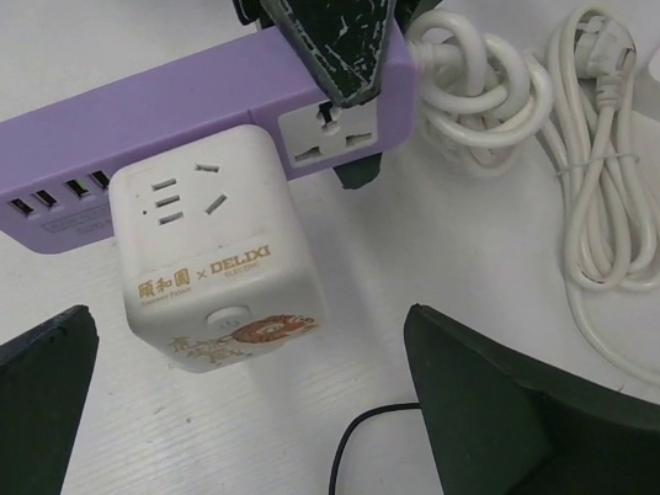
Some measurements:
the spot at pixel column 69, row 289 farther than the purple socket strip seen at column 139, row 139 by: 18.0 centimeters
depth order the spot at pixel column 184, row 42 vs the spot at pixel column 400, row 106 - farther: the spot at pixel column 184, row 42
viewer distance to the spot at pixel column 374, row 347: 31.9 centimeters
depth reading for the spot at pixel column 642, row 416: 7.8 centimeters
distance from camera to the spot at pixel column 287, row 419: 31.1 centimeters
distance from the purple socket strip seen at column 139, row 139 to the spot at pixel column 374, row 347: 20.3 centimeters
